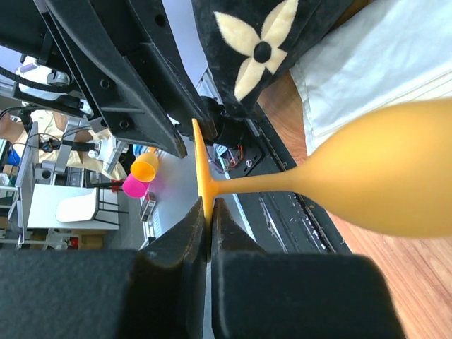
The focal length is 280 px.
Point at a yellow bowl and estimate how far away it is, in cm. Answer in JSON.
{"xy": [145, 167], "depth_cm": 92.1}
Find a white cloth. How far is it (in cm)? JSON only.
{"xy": [388, 56], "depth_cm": 36.2}
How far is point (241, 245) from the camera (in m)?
0.08
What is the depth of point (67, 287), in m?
0.03
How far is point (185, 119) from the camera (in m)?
0.17
